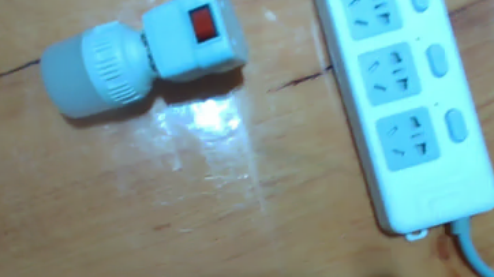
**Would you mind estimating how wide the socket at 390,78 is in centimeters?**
3.3

